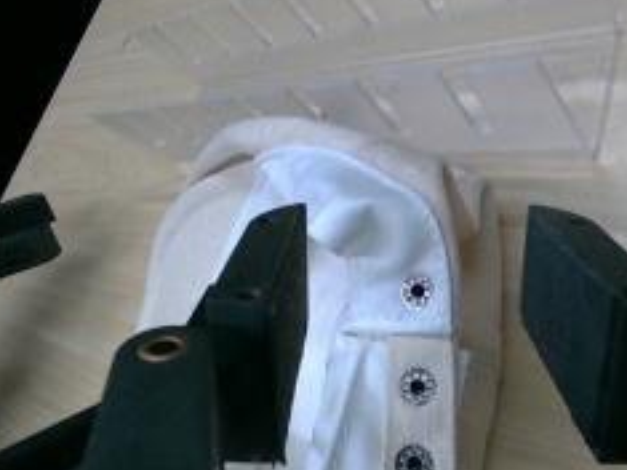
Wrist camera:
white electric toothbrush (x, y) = not in this picture
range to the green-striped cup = can't see any green-striped cup
Euclidean distance the snap strap near (417, 353) to the point at (425, 316) = 1.1 cm
